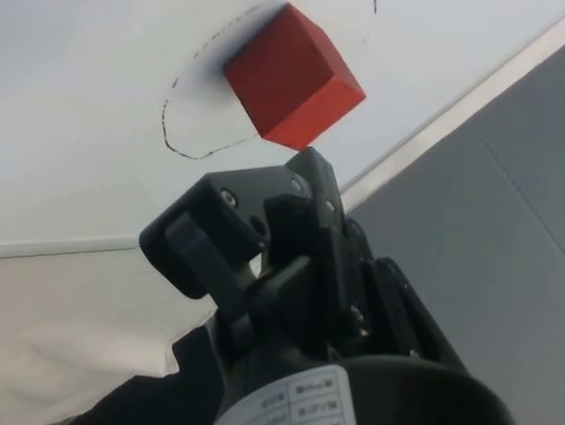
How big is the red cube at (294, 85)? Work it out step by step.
Physical size ≈ 6.6 cm
Endpoints: (254, 36), (328, 127)
Size in the image = √((328 - 254)² + (127 - 36)²) = 117 px
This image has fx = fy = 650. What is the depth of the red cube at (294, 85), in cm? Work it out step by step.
Distance from the camera = focal length × physical size / size in the image = 650 × 6.6 / 117 = 36.7 cm
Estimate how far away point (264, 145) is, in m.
0.490
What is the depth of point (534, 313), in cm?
98.2
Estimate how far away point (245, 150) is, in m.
0.481
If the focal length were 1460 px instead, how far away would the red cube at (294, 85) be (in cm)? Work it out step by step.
Distance from the camera = focal length × physical size / size in the image = 1460 × 6.6 / 117 = 82.4 cm
